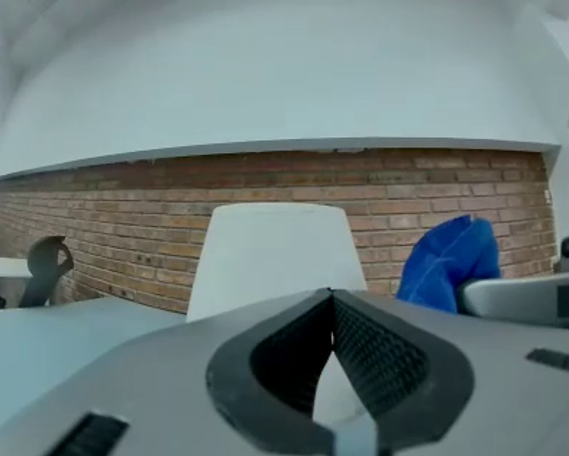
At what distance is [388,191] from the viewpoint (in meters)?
0.760

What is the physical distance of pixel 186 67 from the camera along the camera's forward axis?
2.878 feet

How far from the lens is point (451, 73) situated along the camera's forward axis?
57.8 centimetres

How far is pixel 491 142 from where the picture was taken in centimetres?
55.8

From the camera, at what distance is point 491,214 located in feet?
2.134

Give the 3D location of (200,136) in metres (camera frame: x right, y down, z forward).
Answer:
(-0.344, -0.345, 0.811)

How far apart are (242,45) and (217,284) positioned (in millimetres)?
1091

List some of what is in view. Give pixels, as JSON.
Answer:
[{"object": "lamp", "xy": [274, 254]}]

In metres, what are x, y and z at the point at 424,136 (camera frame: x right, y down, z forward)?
(0.482, -0.304, 0.607)

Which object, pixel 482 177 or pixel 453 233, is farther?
pixel 482 177

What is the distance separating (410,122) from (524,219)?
27.29 inches

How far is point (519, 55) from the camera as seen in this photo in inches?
18.57

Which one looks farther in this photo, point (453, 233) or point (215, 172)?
point (215, 172)

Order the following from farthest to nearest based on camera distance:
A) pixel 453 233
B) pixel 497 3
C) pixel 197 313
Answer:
1. pixel 497 3
2. pixel 197 313
3. pixel 453 233

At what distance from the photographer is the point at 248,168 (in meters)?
0.899

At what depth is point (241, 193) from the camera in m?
0.901

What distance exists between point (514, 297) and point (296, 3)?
1.380m

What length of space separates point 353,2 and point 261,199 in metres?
1.101
